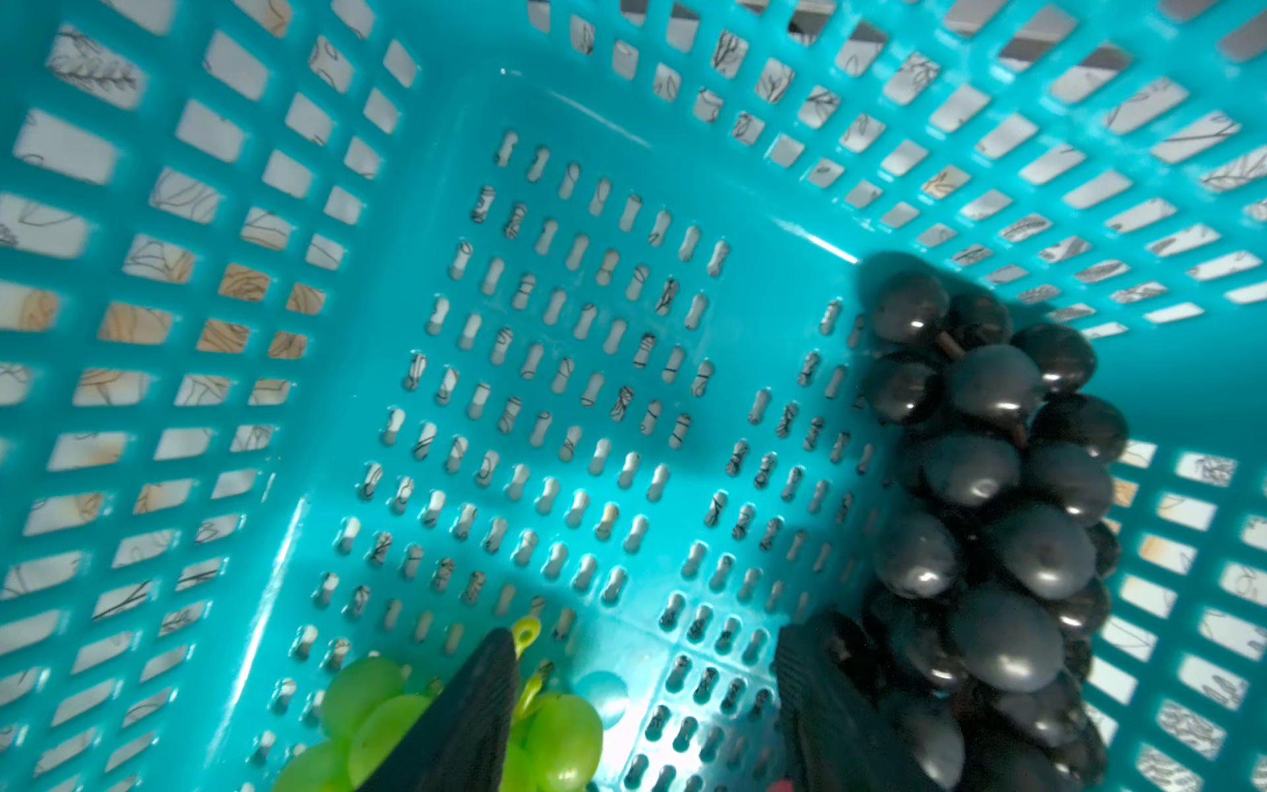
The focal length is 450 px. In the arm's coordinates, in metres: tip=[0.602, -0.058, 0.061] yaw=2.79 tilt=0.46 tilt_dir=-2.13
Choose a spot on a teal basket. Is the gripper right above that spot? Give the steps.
Teal basket: at (433, 331)
Going straight down, the gripper lands at: (628, 577)
Error right in the image ≈ -0.053 m
Error up in the image ≈ 0.065 m
Image right, in the arm's axes = (cos(yaw), sin(yaw)) = (cos(2.79), sin(2.79)) = (-0.939, 0.344)
Image up, in the arm's axes = (-sin(yaw), cos(yaw)) = (-0.344, -0.939)
Move = error right * image right + error up * image up = -0.053 * (-0.939, 0.344) + 0.065 * (-0.344, -0.939) = (0.027, -0.079) m
Target = tip + move = (0.602, -0.058) + (0.027, -0.079) = (0.629, -0.137) m
Distance to move = sqrt(0.027^2 + (-0.079)^2) = 0.083 m
Lined up (within 0.02 m)? 0.083 >= 0.02, so no
